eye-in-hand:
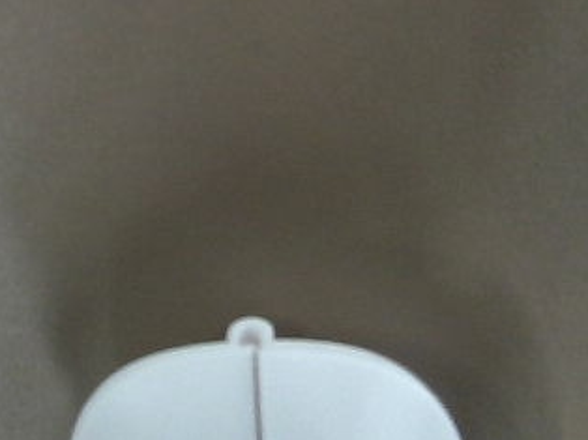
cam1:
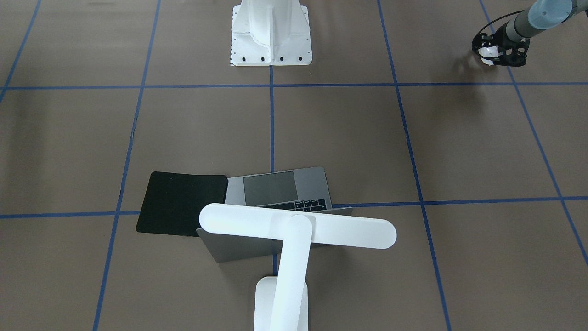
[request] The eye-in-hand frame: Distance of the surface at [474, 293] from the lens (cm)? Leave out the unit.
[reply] 13
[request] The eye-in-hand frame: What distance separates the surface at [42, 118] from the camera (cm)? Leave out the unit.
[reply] 11
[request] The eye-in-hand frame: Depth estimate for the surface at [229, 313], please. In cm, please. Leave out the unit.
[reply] 13
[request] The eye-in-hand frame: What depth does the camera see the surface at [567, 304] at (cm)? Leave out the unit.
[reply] 13
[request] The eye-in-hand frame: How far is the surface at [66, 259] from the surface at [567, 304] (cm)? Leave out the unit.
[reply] 7
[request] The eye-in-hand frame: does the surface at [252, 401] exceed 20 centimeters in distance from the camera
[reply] no
